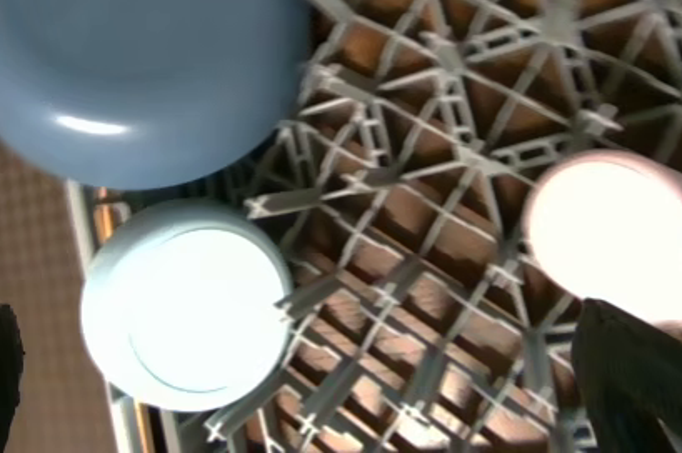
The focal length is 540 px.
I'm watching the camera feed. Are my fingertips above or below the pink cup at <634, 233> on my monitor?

below

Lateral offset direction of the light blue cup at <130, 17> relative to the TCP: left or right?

left

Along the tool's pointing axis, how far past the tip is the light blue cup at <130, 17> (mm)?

194 millimetres

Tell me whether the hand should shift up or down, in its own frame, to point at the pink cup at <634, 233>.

down

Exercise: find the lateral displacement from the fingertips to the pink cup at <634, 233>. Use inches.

right by 4.8 inches

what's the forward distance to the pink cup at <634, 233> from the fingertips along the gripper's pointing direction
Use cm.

9.5 centimetres

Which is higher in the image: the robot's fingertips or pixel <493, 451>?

the robot's fingertips

